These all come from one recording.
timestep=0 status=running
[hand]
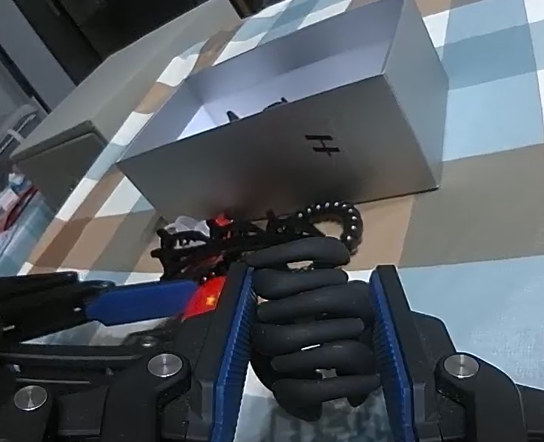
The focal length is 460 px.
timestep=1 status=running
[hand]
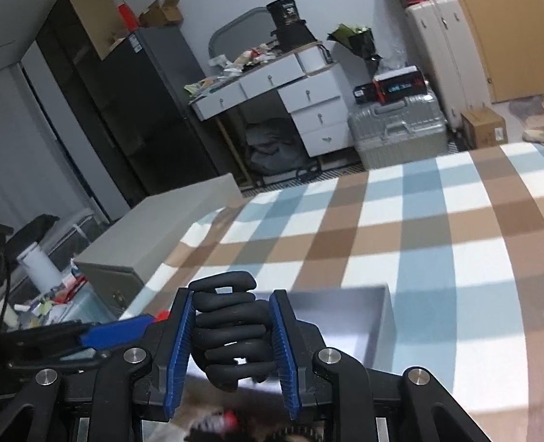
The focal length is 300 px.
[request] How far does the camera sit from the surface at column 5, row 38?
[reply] Approx. 159.1 cm
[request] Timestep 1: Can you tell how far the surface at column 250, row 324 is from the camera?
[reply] Approx. 10.8 cm
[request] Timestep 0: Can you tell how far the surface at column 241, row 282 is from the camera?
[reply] Approx. 10.9 cm
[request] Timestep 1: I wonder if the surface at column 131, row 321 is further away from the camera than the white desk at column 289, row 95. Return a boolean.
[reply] False
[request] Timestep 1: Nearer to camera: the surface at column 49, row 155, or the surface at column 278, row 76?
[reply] The surface at column 278, row 76
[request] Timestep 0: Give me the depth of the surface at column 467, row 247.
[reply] Approx. 16.8 cm
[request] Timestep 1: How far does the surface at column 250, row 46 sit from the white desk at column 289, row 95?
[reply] Approx. 60.8 cm
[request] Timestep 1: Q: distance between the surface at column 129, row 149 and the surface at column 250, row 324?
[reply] Approx. 264.2 cm
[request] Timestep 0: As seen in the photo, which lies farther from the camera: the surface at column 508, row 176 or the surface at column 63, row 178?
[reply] The surface at column 63, row 178
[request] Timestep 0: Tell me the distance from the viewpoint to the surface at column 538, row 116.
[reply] Approx. 19.0 cm
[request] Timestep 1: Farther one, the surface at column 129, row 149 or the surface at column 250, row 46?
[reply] The surface at column 129, row 149
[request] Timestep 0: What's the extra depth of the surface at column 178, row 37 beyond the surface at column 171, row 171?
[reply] Approx. 38.5 cm
